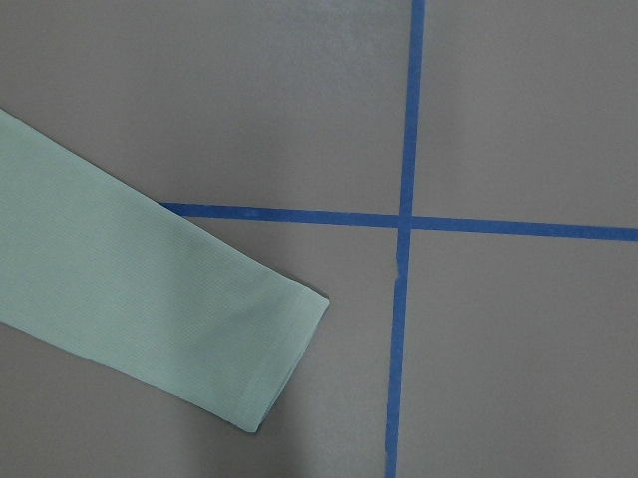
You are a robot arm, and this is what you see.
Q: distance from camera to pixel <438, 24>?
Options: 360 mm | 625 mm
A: 360 mm
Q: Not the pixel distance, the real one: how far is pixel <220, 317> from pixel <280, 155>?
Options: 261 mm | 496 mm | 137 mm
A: 137 mm
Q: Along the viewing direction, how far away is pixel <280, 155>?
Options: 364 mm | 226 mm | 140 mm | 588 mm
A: 364 mm
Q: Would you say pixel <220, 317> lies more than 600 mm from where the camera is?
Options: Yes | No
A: No
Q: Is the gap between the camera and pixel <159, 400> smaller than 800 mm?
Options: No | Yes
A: Yes
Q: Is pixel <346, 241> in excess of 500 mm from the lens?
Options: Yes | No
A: No
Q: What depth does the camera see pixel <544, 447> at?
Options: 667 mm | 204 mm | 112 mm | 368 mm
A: 368 mm
